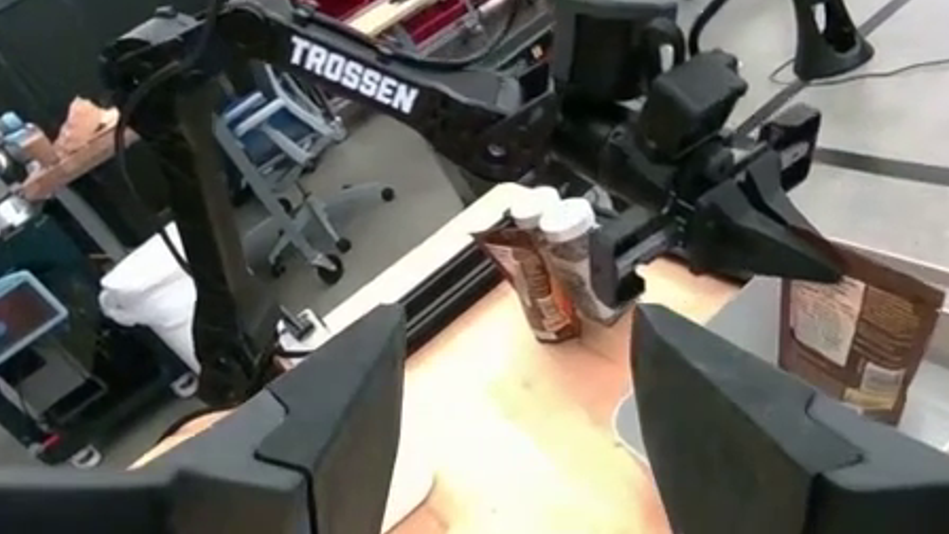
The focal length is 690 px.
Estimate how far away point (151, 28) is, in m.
0.48
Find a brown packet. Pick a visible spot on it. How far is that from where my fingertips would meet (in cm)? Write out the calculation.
Where the fingertips would meet: at (518, 327), depth ≈ 10.9 cm
Brown packet: at (856, 323), depth ≈ 35.5 cm
Forward = object depth − fingertip depth = 35.5 − 10.9 = 24.6 cm
Right of the fingertips ≈ 20.1 cm
Down from the fingertips ≈ 4.0 cm
Distance = √(forward² + right² + down²) = √(24.6² + 20.1² + 4.0²) = 32.0 cm
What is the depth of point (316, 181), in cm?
368.4
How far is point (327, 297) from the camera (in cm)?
261.2
